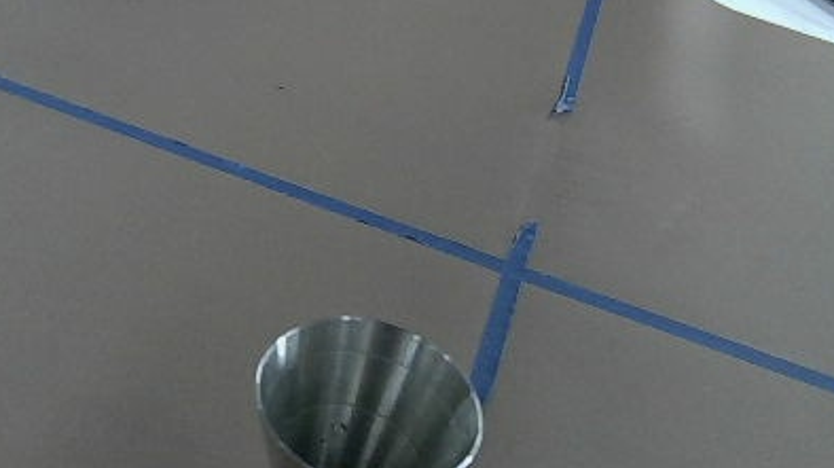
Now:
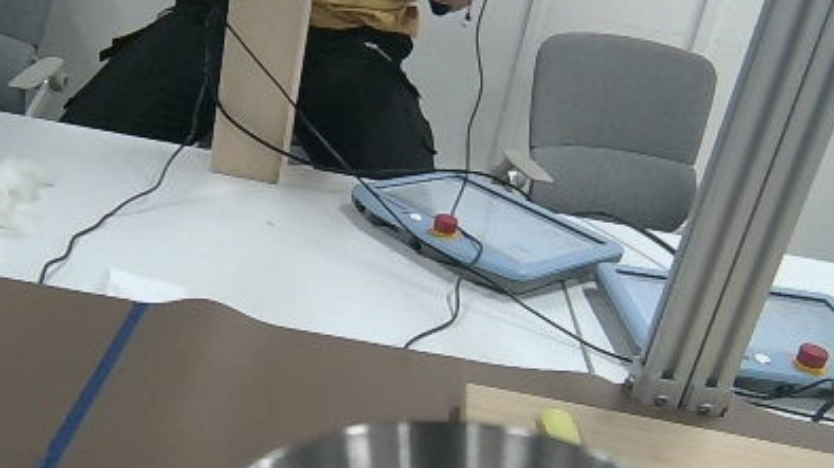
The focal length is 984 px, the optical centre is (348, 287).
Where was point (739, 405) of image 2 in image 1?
out of view
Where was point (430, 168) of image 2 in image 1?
out of view
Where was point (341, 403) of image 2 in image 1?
[813, 87]
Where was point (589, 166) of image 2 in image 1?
out of view
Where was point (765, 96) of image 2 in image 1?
out of view
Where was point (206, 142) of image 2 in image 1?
out of view
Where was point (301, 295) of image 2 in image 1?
hidden
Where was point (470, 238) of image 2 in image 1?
out of view
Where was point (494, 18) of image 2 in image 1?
out of view
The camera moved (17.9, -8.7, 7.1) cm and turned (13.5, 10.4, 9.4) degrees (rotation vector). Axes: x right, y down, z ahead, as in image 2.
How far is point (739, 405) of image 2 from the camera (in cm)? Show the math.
Match in image 1: out of view, so can't triangulate
Depth ≈ 72.3 cm
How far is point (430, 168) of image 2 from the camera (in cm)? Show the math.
Match in image 1: out of view, so can't triangulate
Depth ≈ 145.8 cm
